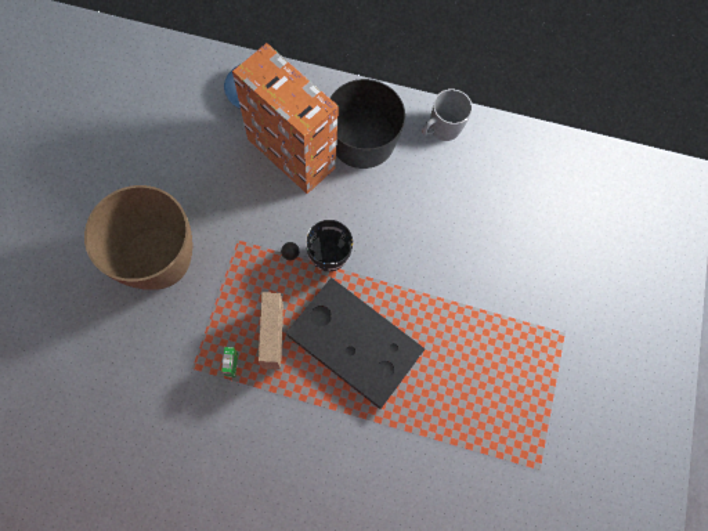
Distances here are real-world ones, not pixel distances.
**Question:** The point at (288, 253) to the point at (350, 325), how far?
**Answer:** 17.2 centimetres

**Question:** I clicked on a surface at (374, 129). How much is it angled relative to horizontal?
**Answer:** 0°

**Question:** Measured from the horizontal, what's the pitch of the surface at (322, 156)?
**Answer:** 90°

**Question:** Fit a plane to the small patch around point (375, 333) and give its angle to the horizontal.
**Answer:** 0°

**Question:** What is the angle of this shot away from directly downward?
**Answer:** 17°

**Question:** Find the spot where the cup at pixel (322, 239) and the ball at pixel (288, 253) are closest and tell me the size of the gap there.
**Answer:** 1.9 centimetres

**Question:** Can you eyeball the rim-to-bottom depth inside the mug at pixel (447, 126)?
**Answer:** 7.5 centimetres

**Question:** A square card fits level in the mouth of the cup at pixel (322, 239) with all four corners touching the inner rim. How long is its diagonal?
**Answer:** 7.9 centimetres

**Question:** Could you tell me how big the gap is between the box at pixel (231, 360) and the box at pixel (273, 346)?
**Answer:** 4.4 centimetres

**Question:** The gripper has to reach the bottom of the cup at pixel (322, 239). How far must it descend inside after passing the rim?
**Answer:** 8.7 centimetres

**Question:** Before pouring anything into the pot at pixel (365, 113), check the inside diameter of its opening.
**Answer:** 14.2 centimetres

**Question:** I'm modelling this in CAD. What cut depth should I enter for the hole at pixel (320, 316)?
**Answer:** 0.8 centimetres

